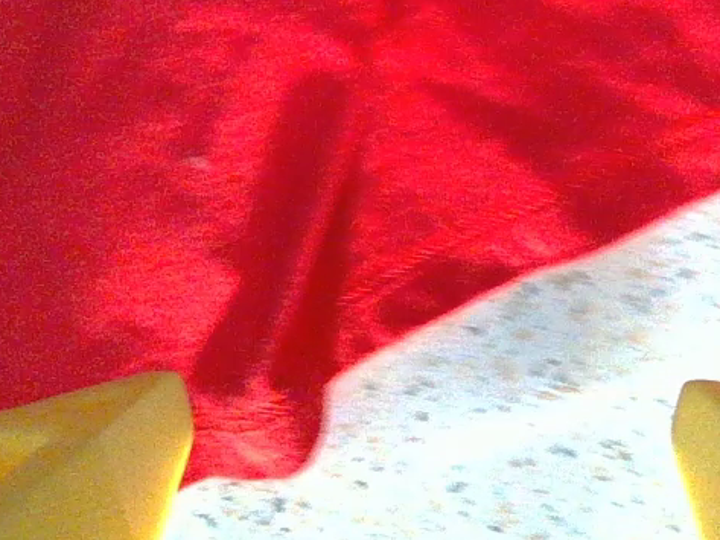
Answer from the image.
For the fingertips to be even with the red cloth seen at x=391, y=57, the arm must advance 6.8 centimetres.
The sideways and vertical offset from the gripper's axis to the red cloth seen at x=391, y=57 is 0.9 centimetres to the left and 3.9 centimetres up.
